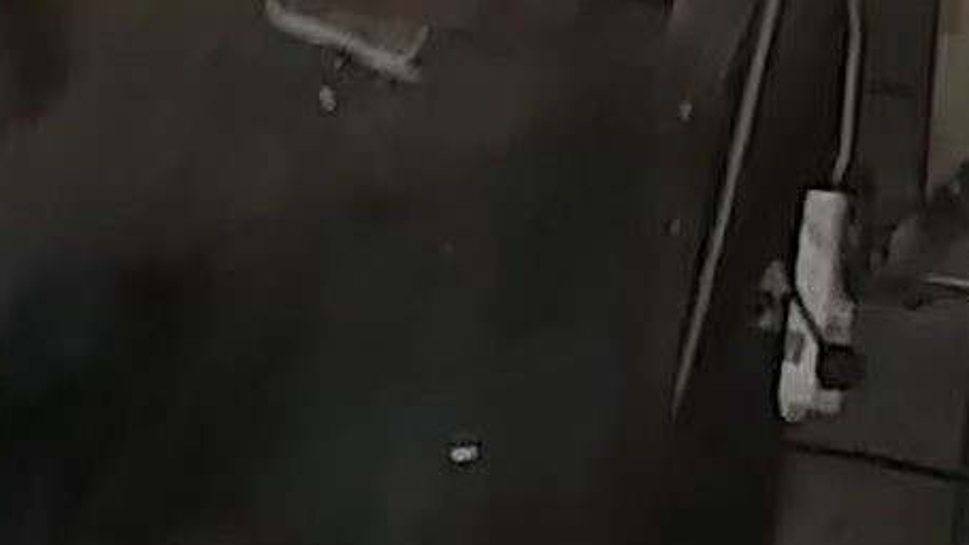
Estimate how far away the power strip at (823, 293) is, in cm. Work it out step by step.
Edges: (829, 189), (813, 417)
Physical size ≈ 17.7 cm
Size in the image = √((829 − 813)² + (417 − 189)²) = 229 px
Focal length ≈ 1670 px
Distance from the camera = focal length × physical size ÷ size in the image = 1670 × 17.7 ÷ 229 = 129.1 cm
